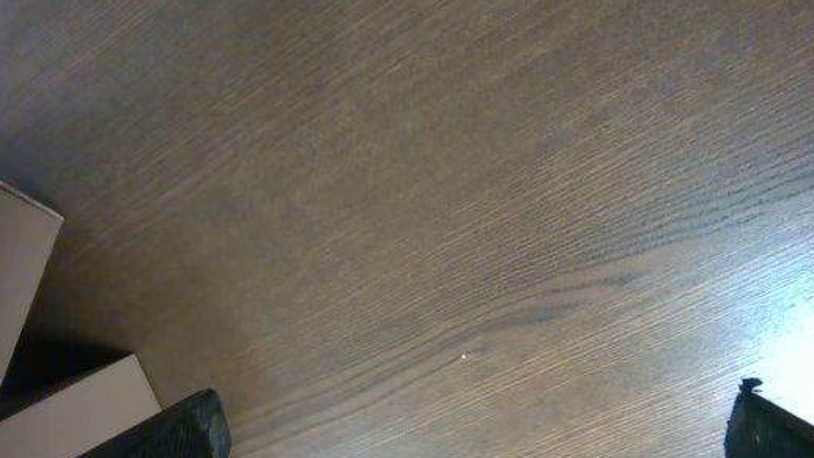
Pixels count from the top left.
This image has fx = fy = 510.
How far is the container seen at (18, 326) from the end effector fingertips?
about 32.9cm
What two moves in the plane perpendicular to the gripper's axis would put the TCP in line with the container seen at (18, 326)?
26.5cm to the left, then 10.0cm down
